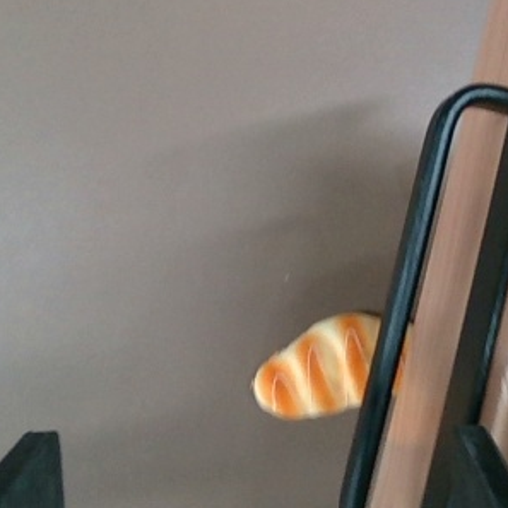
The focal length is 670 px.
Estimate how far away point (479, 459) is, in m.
0.128
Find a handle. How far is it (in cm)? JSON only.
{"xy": [406, 267], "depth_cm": 22.4}
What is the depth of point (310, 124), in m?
0.483
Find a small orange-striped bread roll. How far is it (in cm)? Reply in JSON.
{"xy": [322, 366], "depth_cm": 44.5}
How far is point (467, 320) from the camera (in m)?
0.228
